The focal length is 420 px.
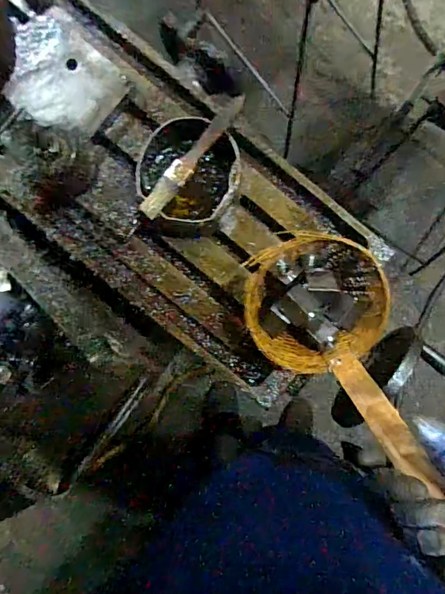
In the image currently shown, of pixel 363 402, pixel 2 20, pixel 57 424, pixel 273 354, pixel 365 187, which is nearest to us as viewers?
pixel 363 402

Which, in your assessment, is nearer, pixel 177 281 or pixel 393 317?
pixel 177 281

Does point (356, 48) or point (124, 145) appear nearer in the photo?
point (124, 145)

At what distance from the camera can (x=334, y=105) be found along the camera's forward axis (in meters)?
1.511

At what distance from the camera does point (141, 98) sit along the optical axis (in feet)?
1.711

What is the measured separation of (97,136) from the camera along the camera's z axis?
19.40 inches

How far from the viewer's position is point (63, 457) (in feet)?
1.578

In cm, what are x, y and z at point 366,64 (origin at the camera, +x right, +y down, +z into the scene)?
(46.3, -73.1, 138.9)

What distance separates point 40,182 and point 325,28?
4.358 feet

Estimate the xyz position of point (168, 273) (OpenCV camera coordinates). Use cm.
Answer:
(-6.0, -2.5, 50.2)

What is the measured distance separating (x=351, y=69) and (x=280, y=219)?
119.2 centimetres

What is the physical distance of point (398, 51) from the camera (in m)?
1.524

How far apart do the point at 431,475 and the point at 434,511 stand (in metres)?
0.033

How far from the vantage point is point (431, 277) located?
1.362 m

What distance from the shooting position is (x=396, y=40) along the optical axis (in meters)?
1.511

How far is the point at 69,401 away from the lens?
500mm

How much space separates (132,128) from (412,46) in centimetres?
143.6

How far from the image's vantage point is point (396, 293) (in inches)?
53.90

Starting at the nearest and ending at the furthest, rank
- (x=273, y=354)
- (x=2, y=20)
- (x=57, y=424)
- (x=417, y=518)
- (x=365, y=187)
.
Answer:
1. (x=417, y=518)
2. (x=273, y=354)
3. (x=57, y=424)
4. (x=2, y=20)
5. (x=365, y=187)

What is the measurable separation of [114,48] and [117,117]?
100 mm

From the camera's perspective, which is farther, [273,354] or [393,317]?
[393,317]

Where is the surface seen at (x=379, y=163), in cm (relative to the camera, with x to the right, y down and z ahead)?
(48.2, -40.0, 130.0)

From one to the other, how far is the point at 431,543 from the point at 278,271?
0.881ft
